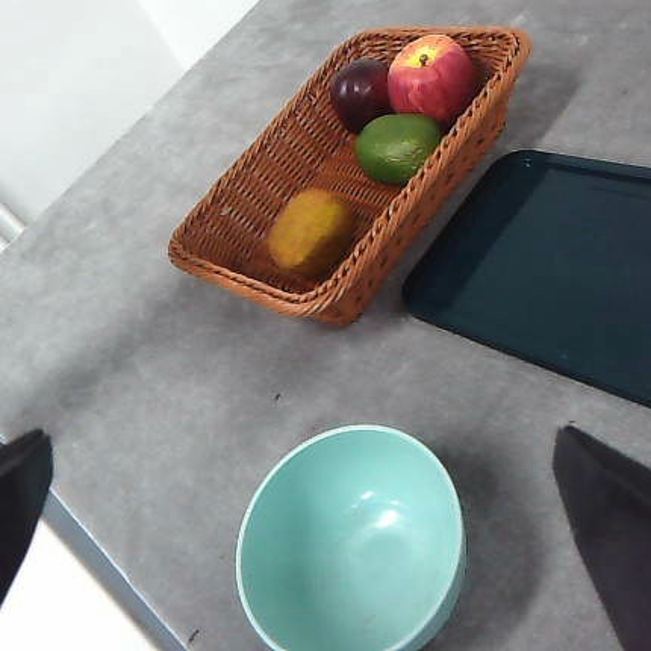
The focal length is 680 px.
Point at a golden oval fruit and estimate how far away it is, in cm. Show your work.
Pixel: (314, 232)
Edges: (284, 272), (339, 194)
Span in the image = √((339 - 284)² + (272 - 194)²) = 95 px
Actual span ≈ 7.2 cm
Distance from the camera = focal length · actual span / span in the image = 680 · 7.2 / 95 = 51.5 cm
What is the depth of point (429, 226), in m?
0.523
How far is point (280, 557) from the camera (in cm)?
37.3
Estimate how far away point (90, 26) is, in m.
1.456
